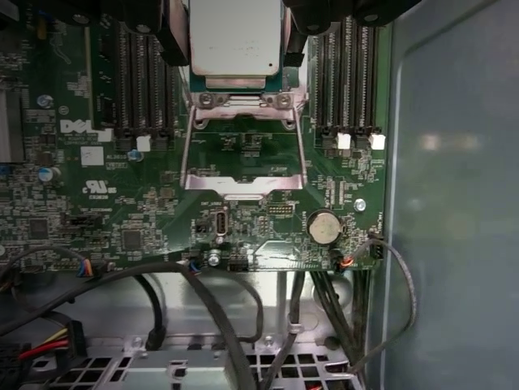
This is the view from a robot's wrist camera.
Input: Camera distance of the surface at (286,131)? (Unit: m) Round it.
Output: 0.20 m
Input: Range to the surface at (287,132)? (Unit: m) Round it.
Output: 0.20 m
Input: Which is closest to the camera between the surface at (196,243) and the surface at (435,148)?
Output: The surface at (435,148)
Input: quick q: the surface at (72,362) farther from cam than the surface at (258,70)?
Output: Yes
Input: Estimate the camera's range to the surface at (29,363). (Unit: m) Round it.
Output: 0.16 m
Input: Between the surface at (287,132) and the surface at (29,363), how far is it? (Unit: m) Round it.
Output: 0.18 m
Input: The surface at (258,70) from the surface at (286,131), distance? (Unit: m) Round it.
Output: 0.06 m
